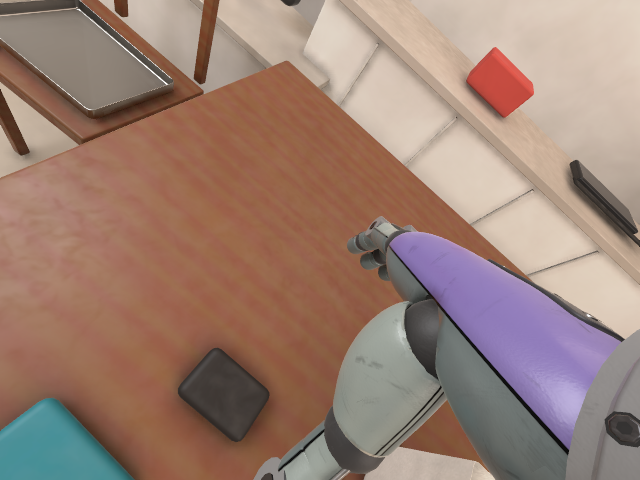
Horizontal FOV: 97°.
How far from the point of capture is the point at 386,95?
113.5cm

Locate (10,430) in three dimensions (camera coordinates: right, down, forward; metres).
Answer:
(-0.333, 0.205, 0.303)

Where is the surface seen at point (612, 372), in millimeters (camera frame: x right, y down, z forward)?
(45, 20, 43)

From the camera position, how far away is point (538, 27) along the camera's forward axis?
1.465 meters

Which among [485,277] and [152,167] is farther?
[152,167]

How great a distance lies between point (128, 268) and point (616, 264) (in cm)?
166.4

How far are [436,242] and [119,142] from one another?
2.095 feet

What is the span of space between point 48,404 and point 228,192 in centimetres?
42.0

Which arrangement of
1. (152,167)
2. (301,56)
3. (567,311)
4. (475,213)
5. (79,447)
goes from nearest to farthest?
1. (567,311)
2. (79,447)
3. (152,167)
4. (301,56)
5. (475,213)

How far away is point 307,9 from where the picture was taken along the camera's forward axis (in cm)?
189.3

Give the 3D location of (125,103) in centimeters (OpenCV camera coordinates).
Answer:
(-57.9, -40.6, 83.6)

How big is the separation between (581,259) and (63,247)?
1.684 metres

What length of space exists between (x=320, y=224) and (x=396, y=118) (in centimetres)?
74.8

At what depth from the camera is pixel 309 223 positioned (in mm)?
671

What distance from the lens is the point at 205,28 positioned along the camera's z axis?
2.996 ft

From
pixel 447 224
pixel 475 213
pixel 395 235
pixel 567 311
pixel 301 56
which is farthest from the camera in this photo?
pixel 475 213

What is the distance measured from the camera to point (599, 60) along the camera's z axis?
1.441 meters

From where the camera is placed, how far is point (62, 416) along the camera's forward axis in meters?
0.326

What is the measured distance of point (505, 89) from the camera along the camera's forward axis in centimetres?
106.3

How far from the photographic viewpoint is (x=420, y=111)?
1115 mm

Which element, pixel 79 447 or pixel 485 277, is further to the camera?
pixel 79 447

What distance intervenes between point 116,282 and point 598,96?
228.8cm

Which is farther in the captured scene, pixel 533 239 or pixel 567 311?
pixel 533 239
